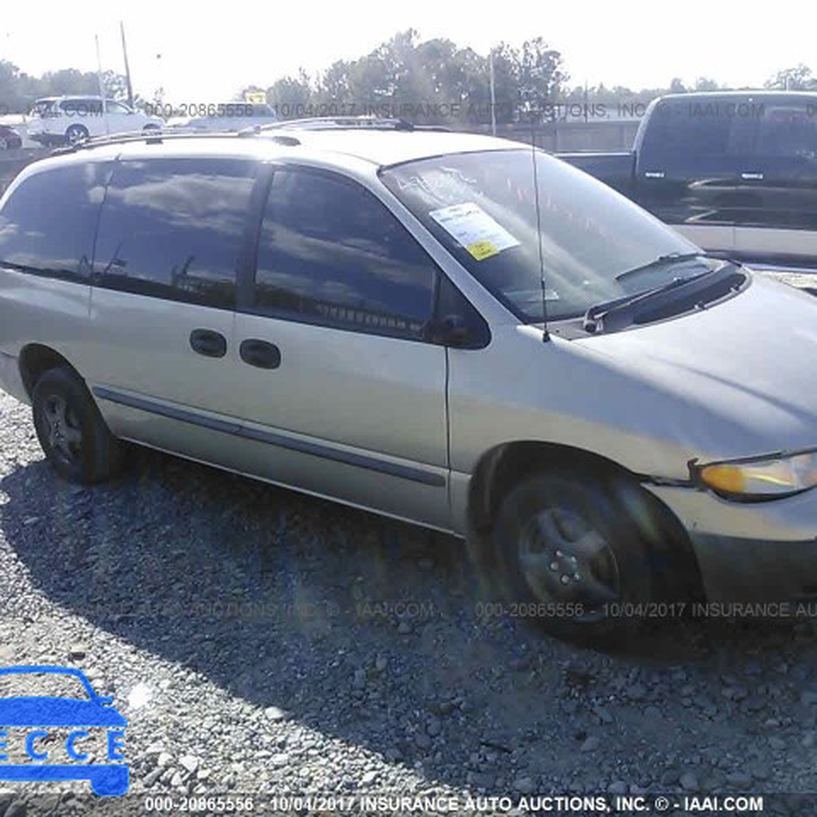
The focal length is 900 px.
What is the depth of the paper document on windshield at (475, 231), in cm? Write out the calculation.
Opposite edges: (430, 212), (519, 244)
Real size: about 37.3 cm
Apparent size = sqrt((519 - 430)^2 + (244 - 212)^2) = 95 px
Distance from the camera = focal length * real size / apparent size = 900 * 37.3 / 95 = 353.4 cm
